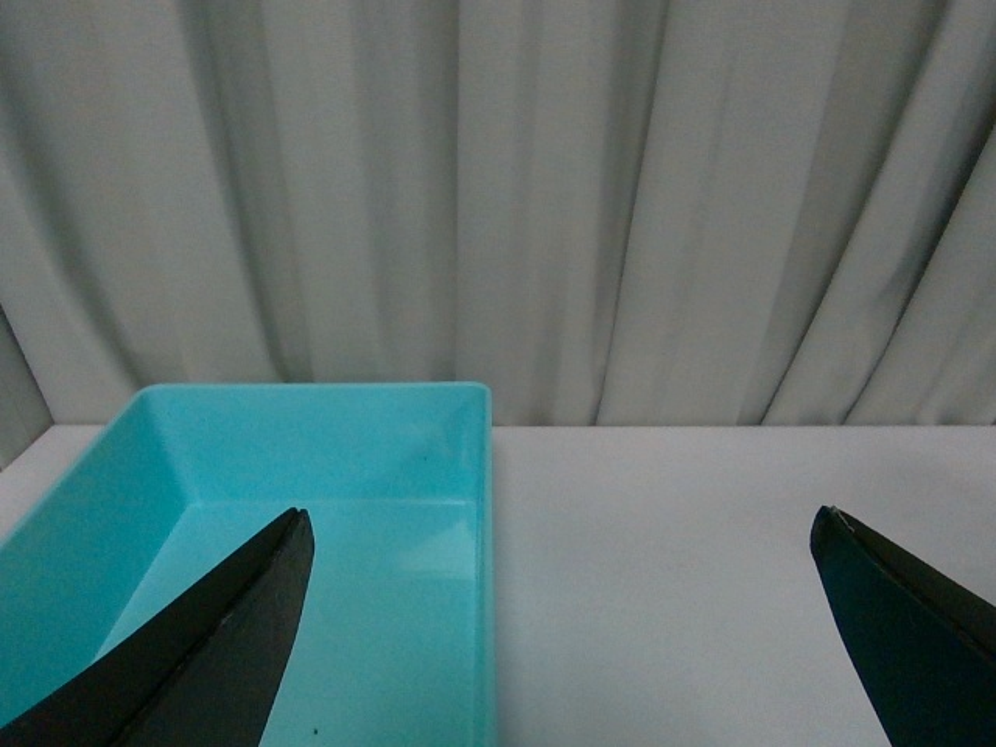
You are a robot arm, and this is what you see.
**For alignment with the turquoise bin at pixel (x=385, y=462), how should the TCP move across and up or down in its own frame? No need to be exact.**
Left by 9 centimeters, then down by 21 centimeters.

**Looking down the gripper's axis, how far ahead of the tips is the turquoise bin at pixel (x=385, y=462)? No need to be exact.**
Roughly 29 centimeters.

